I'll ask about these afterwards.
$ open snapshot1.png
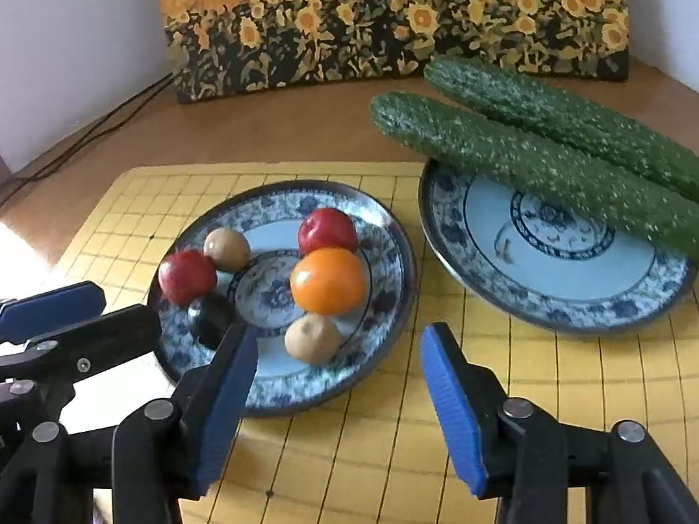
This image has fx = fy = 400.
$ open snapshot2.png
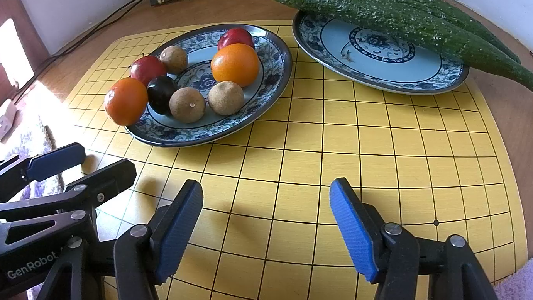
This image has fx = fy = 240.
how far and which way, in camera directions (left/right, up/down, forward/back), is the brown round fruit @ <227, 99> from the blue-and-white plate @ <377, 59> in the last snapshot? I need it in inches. left 4.7, down 1.6 and back 1.4
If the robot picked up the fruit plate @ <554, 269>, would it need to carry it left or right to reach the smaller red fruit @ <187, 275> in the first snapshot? left
